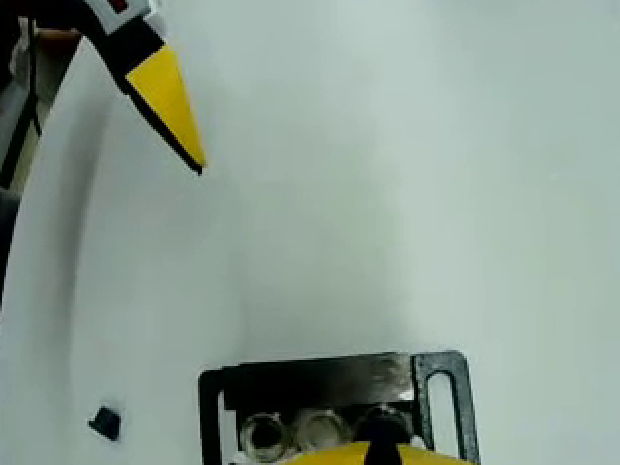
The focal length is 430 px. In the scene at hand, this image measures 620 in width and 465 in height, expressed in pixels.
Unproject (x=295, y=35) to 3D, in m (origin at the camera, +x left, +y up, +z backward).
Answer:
(0.015, 0.152, -0.308)

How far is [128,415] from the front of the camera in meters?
0.216

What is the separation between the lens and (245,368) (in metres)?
0.173

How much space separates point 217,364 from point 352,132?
159 mm

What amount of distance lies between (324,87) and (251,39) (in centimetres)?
8.7

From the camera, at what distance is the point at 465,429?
7.10 inches

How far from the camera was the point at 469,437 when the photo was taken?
17.8cm

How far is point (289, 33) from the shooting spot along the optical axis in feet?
1.019

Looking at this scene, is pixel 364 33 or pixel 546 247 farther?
pixel 364 33

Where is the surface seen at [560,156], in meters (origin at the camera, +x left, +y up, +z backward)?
(-0.155, 0.049, -0.232)

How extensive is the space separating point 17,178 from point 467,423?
1516mm

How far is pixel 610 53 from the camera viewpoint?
0.846 ft

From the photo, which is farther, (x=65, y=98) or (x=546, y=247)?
(x=65, y=98)

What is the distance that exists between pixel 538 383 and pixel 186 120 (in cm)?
20.2

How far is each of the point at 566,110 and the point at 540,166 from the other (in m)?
0.056

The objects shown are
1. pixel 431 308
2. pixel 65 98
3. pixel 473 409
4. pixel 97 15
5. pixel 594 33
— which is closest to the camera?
pixel 97 15

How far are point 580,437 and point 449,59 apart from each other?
256 mm

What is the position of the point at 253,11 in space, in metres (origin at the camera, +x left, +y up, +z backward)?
(0.054, 0.188, -0.332)

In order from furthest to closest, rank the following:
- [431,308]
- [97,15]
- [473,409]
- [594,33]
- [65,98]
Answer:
1. [65,98]
2. [594,33]
3. [431,308]
4. [473,409]
5. [97,15]

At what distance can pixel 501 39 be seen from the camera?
27.6 centimetres

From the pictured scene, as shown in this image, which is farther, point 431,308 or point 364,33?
point 364,33

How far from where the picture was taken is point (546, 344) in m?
0.192

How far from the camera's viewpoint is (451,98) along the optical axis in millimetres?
261
